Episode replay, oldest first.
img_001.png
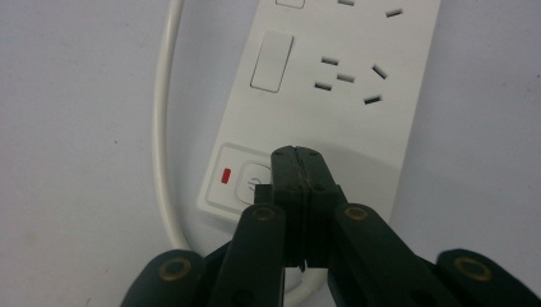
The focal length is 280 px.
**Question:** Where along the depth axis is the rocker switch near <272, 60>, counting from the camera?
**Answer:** Around 5.1 inches.

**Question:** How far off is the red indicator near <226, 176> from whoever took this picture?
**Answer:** Around 4.9 inches.

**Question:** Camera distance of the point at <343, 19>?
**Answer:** Around 5.1 inches.

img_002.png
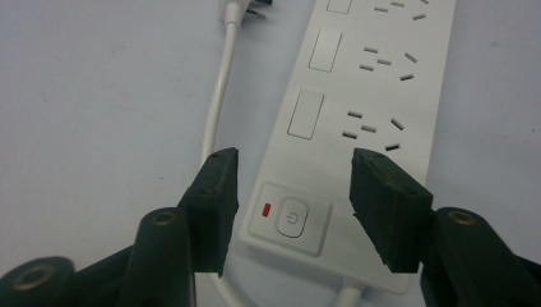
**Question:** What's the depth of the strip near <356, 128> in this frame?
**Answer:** Around 6.0 inches.

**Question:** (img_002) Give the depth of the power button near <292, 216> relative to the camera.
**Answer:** Around 5.5 inches.

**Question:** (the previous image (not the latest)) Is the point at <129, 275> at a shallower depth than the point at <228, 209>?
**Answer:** No.

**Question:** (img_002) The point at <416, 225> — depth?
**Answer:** Around 2.8 inches.

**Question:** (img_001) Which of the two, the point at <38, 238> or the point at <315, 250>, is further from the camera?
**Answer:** The point at <38, 238>.

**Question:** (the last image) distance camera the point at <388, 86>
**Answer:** Around 6.2 inches.

